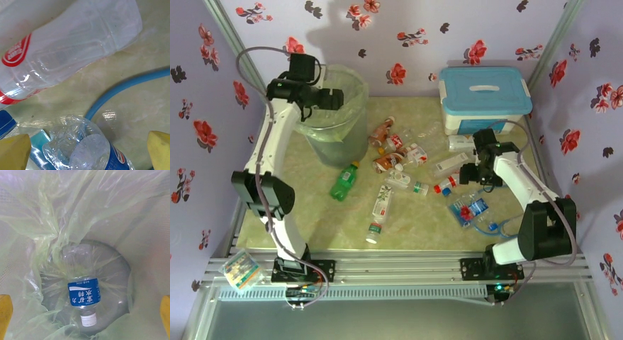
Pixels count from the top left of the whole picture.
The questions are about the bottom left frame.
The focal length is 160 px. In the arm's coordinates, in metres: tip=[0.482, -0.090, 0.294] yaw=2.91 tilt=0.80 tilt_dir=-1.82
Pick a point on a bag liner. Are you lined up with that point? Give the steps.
Bag liner: pixel (56, 195)
Going straight down, the gripper lands at: (84, 291)
Gap right in the image: about -0.033 m
Gap up in the image: about 0.101 m
Image right, in the arm's axes = (cos(yaw), sin(yaw)) = (cos(2.91), sin(2.91)) = (-0.973, 0.230)
Image up, in the arm's axes = (-sin(yaw), cos(yaw)) = (-0.230, -0.973)
Move = gap right * image right + gap up * image up = -0.033 * (-0.973, 0.230) + 0.101 * (-0.230, -0.973) = (0.009, -0.106) m
Target = tip + move = (0.482, -0.090) + (0.009, -0.106) = (0.491, -0.196) m
Length of the move = sqrt(0.009^2 + (-0.106)^2) = 0.106 m
Lined up (within 0.02 m)? 0.106 >= 0.02, so no
